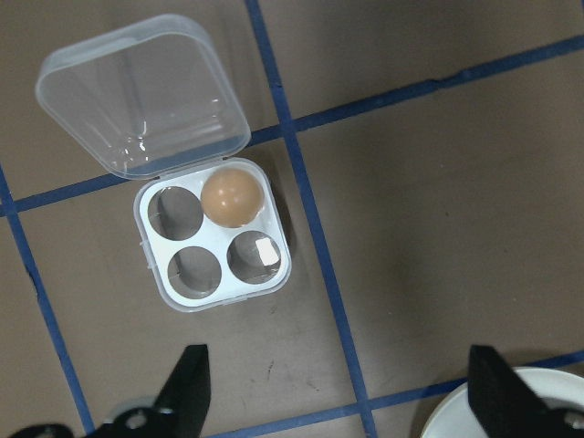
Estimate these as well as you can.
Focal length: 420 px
(1) please estimate depth for the spot at <270, 26>
Use a full sentence.
Solution: In camera coordinates, the spot at <270, 26> has a depth of 12.6 in.
(2) Taking 19 in as the threshold, is the spot at <101, 126> beyond it from the camera?
Solution: No.
(3) Tell me how far into the scene the spot at <291, 122> sits, measured from the camera. Use a full sentence.
Solution: The range from the camera to the spot at <291, 122> is 13.0 in.
